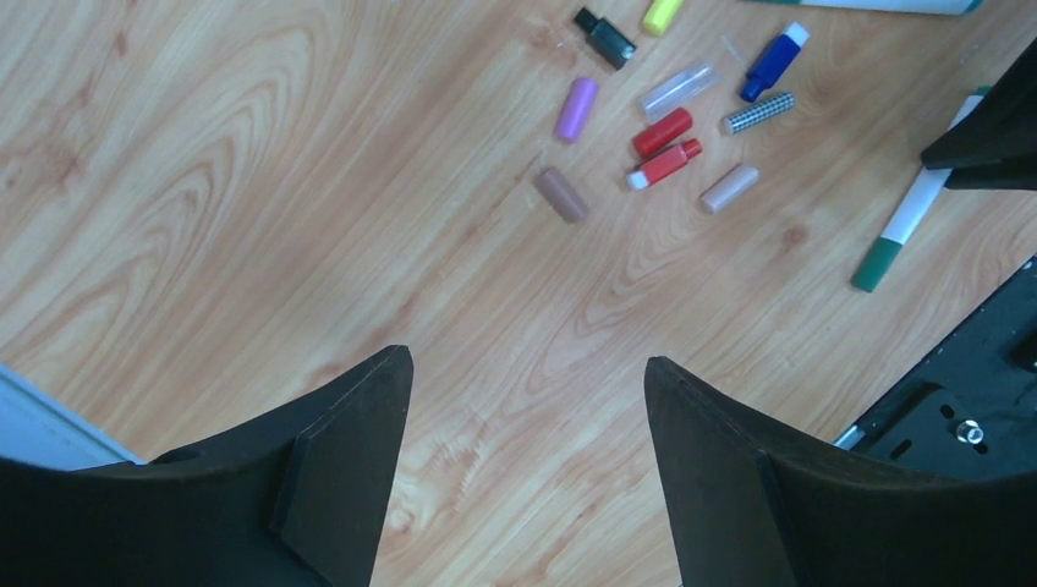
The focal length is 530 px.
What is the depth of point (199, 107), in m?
0.263
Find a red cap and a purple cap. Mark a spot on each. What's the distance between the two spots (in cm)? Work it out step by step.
Red cap: pixel (668, 129), depth ≈ 27.0 cm
Purple cap: pixel (585, 86), depth ≈ 26.3 cm
Gap in the image plane ≈ 4.7 cm
Depth gap = 27.0 − 26.3 = 0.7 cm
Distance = √(gap in the image plane² + depth gap²) = √(4.7² + 0.7²) = 4.8 cm
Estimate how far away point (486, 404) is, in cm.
30.5
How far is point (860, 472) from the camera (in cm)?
6.9
